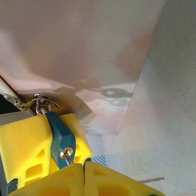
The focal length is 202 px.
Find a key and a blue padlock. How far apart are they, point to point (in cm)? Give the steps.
Key: pixel (70, 158), depth ~ 10.9 cm
Blue padlock: pixel (58, 136), depth ~ 10.3 cm
Offset in the image plane ~ 1.4 cm
Depth offset = 10.9 - 10.3 = 0.6 cm
Distance = sqrt(offset in the image plane**2 + depth offset**2) = sqrt(1.4**2 + 0.6**2) = 1.5 cm
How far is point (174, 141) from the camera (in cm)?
19.9
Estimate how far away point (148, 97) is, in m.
0.247
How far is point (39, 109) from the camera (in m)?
0.127
